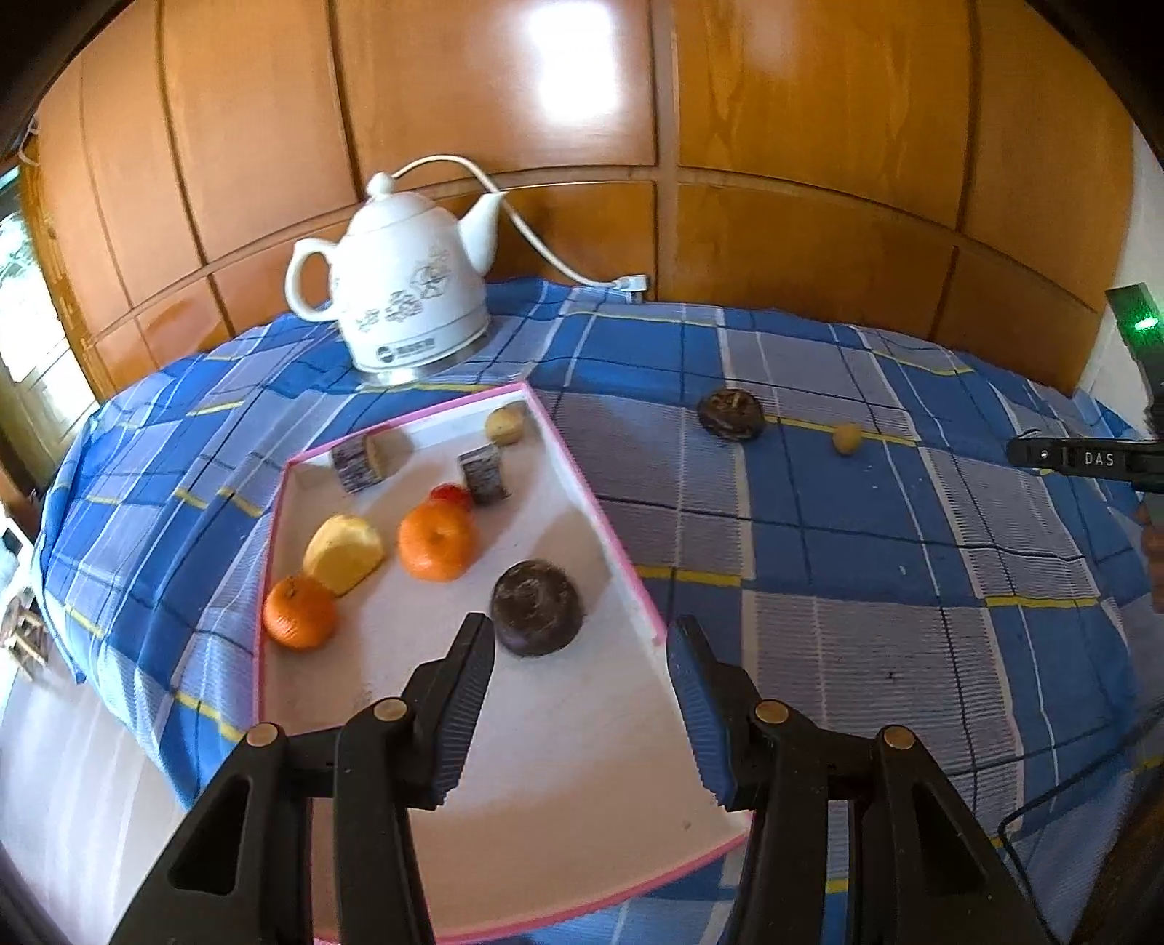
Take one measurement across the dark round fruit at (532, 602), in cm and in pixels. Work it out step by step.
True size: about 4.3 cm
Endpoints: (520, 563), (549, 653)
Size in pixels = sqrt((549 - 520)^2 + (653 - 563)^2) = 95 px
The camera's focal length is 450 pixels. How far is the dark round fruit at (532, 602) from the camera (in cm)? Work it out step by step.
Distance = focal length * true size / size in pixels = 450 * 4.3 / 95 = 20.4 cm
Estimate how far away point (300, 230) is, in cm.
47.1
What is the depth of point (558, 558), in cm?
23.7
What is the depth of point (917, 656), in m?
0.181
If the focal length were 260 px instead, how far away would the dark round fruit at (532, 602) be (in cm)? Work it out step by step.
Distance = focal length * true size / size in pixels = 260 * 4.3 / 95 = 11.8 cm
